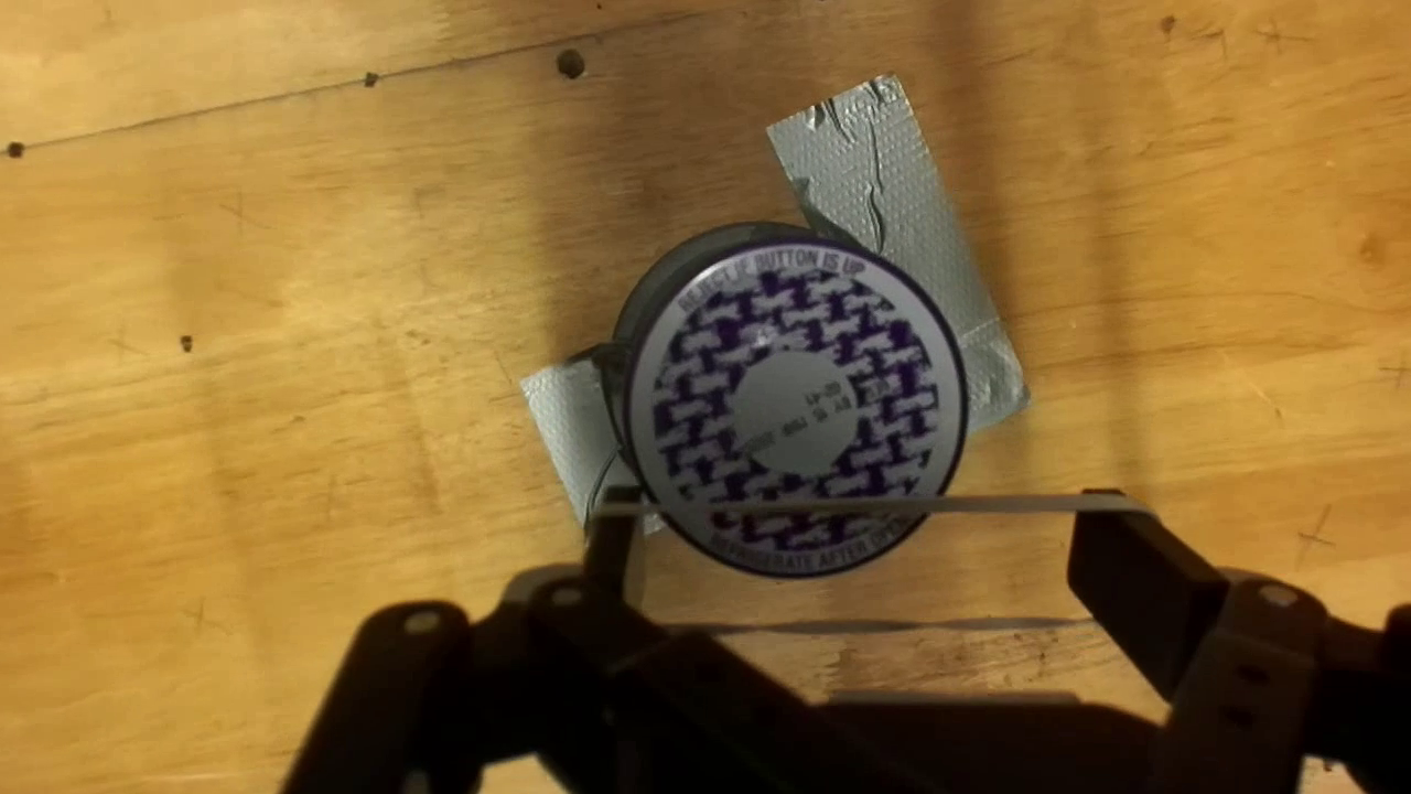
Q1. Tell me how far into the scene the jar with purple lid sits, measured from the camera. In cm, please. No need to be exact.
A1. ~15cm

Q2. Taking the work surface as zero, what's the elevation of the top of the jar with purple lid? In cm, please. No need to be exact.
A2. ~14cm

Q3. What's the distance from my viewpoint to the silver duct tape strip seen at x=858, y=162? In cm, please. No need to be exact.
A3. ~28cm

